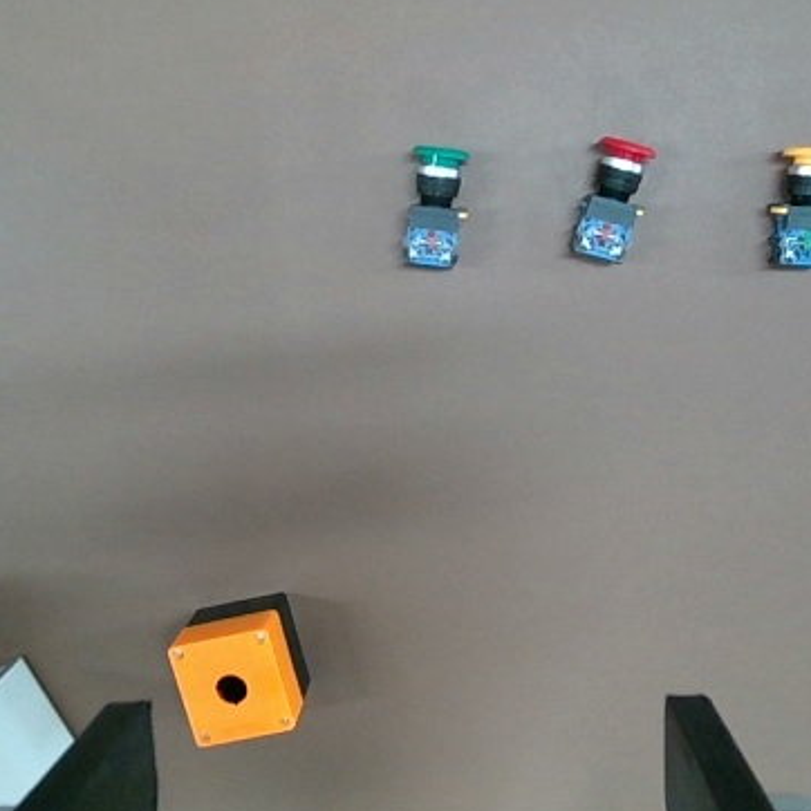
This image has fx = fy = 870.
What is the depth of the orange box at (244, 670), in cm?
58.0
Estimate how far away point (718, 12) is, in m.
0.56
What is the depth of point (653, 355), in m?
0.61
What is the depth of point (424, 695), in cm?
66.3
